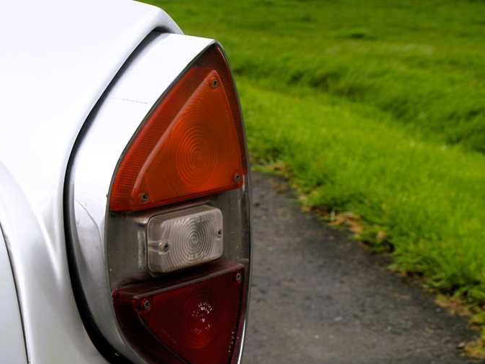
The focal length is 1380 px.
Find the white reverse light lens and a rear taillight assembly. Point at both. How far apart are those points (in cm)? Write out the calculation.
White reverse light lens: at (184, 239), depth ≈ 106.3 cm
Rear taillight assembly: at (170, 234), depth ≈ 105.3 cm
Difference in the image plane ≈ 1.1 cm
Depth difference = 106.3 − 105.3 = 1.0 cm
Distance = √(difference in the image plane² + depth difference²) = √(1.1² + 1.0²) = 1.5 cm
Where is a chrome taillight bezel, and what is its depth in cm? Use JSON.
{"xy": [126, 232], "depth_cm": 103.3}
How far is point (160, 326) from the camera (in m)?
1.060
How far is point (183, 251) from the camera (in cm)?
106.4
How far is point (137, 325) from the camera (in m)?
1.043
